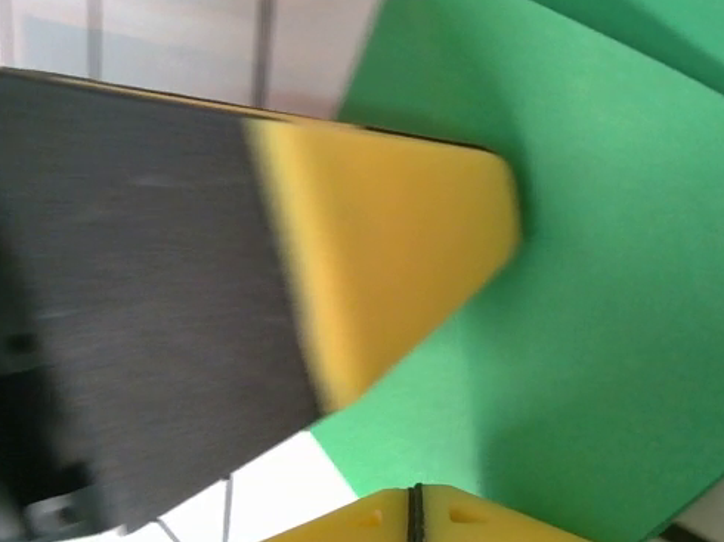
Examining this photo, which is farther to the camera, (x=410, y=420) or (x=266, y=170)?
(x=410, y=420)

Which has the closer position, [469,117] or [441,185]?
[441,185]

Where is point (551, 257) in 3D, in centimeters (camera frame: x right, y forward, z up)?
(2.9, 8.7, 0.2)

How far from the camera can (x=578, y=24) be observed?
0.080 meters

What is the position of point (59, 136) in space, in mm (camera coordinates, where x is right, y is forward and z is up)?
(-31, 62, 14)

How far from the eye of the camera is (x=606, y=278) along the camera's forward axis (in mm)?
81

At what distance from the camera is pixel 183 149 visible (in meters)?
0.063

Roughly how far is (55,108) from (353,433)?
8.6 centimetres

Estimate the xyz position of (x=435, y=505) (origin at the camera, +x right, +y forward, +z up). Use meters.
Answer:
(0.010, 0.079, -0.033)

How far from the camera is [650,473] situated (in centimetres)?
7.8

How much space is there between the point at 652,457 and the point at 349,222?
0.054m

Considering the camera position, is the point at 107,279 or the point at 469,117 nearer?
the point at 107,279

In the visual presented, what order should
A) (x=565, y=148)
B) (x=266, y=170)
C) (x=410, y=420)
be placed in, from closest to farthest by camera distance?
(x=266, y=170), (x=565, y=148), (x=410, y=420)

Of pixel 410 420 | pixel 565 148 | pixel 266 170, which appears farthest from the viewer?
pixel 410 420

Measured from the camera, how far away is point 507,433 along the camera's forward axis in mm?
95

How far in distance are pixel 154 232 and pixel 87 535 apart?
4.8 cm

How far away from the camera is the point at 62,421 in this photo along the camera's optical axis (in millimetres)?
83

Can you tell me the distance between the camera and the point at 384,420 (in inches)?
4.61

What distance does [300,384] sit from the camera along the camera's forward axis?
0.225 feet

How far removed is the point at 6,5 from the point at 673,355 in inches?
11.94

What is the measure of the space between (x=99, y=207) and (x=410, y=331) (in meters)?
0.038

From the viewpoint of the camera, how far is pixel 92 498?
82mm
